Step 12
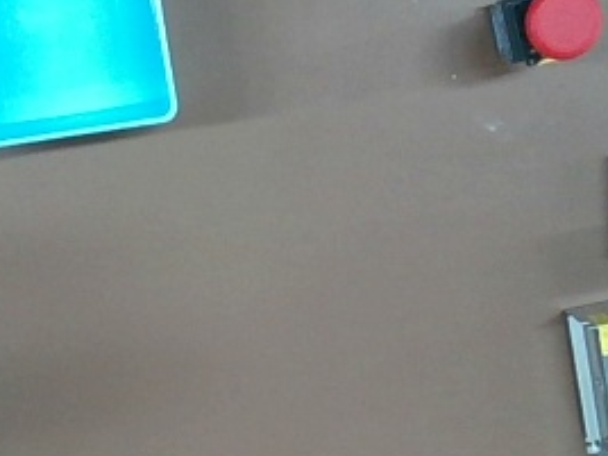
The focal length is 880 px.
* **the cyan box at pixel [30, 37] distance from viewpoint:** 0.512 m
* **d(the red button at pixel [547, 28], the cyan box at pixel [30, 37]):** 0.293 m
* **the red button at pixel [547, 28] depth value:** 0.463 m
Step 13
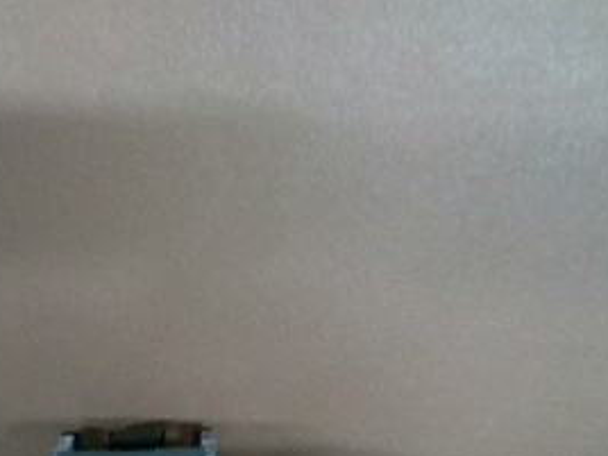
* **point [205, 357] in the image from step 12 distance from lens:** 0.559 m
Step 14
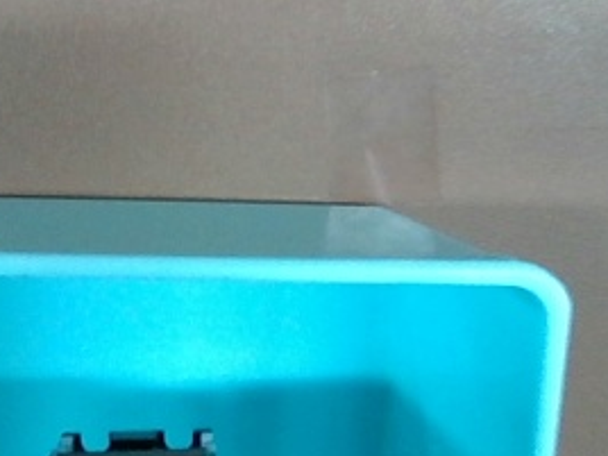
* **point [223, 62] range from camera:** 0.183 m
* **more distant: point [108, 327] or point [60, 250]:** Point [108, 327]
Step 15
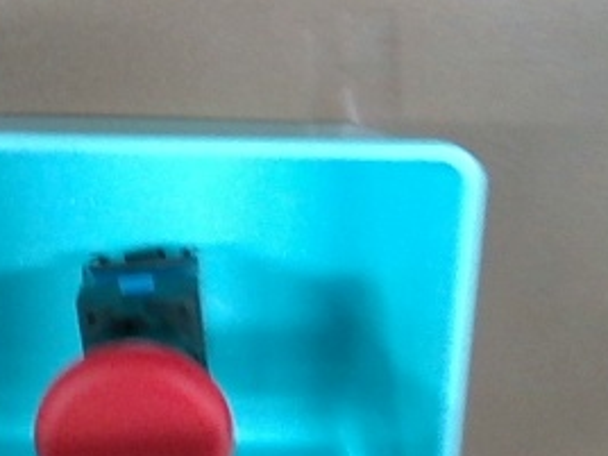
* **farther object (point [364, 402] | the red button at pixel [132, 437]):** Point [364, 402]
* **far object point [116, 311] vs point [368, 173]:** Point [368, 173]
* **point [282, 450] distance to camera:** 0.255 m
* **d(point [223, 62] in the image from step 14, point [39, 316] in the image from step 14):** 0.069 m
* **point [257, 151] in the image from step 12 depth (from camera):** 0.537 m
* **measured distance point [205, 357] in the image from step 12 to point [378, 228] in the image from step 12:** 0.135 m
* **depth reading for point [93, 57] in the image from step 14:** 0.179 m
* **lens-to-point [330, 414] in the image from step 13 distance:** 0.180 m
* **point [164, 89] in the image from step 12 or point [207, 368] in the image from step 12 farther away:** Point [207, 368] in the image from step 12
